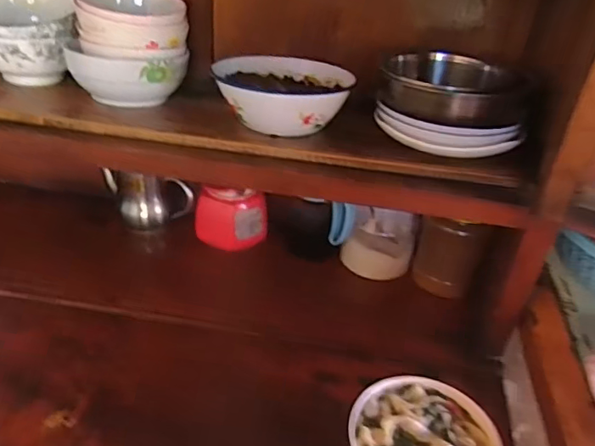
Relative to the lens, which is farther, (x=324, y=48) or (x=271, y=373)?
(x=324, y=48)

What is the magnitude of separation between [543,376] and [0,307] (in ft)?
2.255

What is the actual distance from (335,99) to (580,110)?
0.279 m

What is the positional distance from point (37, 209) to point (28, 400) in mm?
421

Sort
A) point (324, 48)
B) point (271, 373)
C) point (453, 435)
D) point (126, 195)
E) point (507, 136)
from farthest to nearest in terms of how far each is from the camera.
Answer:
point (126, 195)
point (324, 48)
point (271, 373)
point (507, 136)
point (453, 435)

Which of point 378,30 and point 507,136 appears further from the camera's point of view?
point 378,30

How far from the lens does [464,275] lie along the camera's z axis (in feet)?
2.562

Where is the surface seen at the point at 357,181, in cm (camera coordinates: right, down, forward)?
(7.5, -5.2, 63.5)

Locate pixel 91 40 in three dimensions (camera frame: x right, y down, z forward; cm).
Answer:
(-26.9, -24.0, 68.4)

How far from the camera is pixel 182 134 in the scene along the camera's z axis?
63.8 cm

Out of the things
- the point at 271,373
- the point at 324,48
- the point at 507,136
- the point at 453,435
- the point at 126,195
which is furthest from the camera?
the point at 126,195

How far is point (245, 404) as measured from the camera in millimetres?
640

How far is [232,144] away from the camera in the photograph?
0.629 metres

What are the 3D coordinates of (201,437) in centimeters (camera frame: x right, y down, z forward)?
(-11.0, 24.9, 60.3)

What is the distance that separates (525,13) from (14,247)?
862 mm

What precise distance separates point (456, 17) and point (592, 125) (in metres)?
0.295

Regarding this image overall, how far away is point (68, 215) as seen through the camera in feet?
3.088

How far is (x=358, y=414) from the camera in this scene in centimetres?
52.8

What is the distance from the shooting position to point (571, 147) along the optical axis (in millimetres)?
489

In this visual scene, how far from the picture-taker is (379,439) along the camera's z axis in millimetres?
513

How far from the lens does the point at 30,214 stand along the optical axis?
0.923m

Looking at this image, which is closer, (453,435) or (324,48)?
(453,435)

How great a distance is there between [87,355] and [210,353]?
15.3 cm
